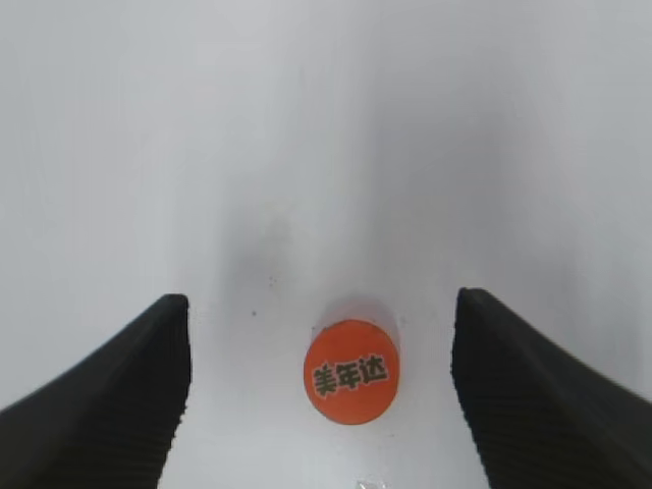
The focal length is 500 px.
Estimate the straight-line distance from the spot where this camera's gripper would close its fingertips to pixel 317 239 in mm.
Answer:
47

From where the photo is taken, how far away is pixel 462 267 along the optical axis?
0.516ft

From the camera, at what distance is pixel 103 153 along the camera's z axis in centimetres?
17.3

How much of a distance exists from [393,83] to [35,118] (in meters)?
0.125

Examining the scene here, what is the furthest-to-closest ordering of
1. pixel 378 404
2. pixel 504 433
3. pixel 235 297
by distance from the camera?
pixel 235 297 > pixel 378 404 > pixel 504 433

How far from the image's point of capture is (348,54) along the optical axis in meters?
0.164

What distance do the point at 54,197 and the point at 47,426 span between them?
4.93 inches

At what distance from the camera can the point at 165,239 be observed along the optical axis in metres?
0.169

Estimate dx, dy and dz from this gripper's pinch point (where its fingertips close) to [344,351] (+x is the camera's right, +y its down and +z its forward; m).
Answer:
(0.006, 0.012, 0.027)

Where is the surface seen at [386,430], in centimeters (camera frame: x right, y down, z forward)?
(1.8, 6.4, 15.8)

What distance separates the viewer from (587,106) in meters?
0.155

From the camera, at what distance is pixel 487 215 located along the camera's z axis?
0.157 m

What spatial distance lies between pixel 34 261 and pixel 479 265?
0.493ft

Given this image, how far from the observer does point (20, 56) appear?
7.02 inches

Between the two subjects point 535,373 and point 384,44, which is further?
point 384,44

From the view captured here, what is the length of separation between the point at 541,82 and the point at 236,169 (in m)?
0.101

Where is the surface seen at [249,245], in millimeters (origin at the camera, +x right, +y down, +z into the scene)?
(-26, 6, 166)

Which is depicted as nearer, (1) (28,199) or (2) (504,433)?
(2) (504,433)

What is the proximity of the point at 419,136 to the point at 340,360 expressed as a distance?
7.4cm

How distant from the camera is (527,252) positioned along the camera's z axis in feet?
0.509

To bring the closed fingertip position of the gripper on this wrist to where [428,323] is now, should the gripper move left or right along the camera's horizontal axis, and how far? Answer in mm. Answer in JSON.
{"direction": "right", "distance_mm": 33}

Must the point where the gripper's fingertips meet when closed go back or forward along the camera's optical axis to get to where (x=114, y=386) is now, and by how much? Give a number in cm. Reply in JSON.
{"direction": "back", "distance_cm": 4.0}

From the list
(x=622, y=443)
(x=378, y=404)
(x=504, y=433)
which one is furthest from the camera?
(x=378, y=404)

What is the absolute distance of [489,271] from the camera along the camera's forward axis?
0.156 m

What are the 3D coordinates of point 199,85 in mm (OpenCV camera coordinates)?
(-44, -48, 170)

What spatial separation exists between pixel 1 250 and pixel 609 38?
21.2 cm

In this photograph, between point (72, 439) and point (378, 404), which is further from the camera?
point (378, 404)
